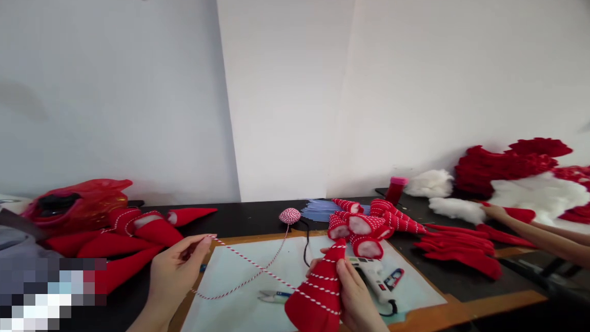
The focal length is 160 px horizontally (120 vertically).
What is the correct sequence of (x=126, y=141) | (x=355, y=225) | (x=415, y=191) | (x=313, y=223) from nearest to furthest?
(x=355, y=225) < (x=313, y=223) < (x=126, y=141) < (x=415, y=191)

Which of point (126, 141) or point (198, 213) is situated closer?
point (198, 213)

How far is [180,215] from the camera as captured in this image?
572 mm

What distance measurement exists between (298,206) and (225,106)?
60.8cm

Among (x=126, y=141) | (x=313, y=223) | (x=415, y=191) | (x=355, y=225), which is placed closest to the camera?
(x=355, y=225)

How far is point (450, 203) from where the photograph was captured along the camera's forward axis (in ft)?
2.29

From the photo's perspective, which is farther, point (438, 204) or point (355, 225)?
point (438, 204)

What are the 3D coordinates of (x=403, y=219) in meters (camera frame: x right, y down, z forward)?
(0.411, 0.266, 0.572)

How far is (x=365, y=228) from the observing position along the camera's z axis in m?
0.45

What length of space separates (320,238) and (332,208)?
211 millimetres

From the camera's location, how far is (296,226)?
0.60 metres

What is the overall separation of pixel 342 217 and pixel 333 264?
344 mm

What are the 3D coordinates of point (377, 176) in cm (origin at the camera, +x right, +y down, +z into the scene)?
(56.4, 9.5, 105.9)

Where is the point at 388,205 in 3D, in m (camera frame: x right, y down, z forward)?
(0.398, 0.223, 0.648)

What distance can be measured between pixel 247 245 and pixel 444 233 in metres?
0.68

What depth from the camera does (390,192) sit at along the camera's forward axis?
79.0 cm

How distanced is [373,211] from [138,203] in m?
1.09

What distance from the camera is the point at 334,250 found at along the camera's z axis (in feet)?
0.92

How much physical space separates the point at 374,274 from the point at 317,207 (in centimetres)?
37.0

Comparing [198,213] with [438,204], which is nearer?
[198,213]

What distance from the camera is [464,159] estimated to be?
1.00 meters

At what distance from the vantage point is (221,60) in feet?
1.79

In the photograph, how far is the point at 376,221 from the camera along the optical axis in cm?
48.1
